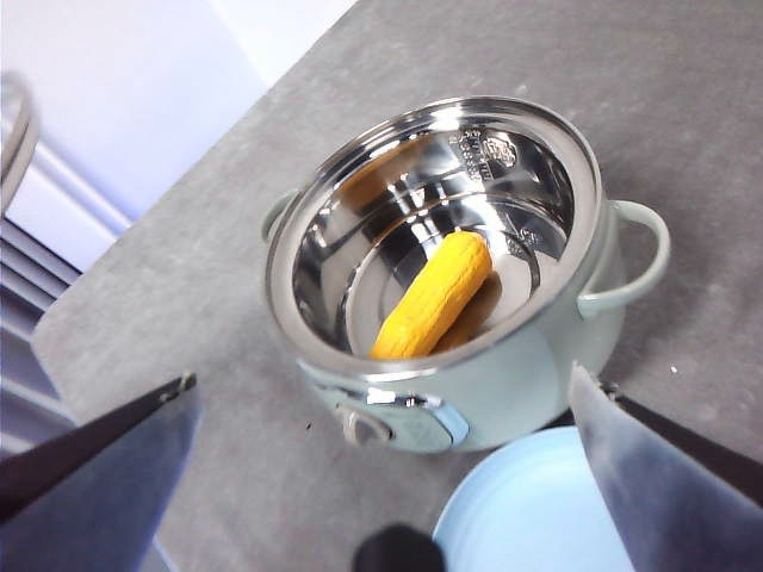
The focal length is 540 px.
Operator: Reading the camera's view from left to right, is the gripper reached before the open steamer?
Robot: Yes
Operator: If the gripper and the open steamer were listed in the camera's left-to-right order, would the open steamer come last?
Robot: Yes
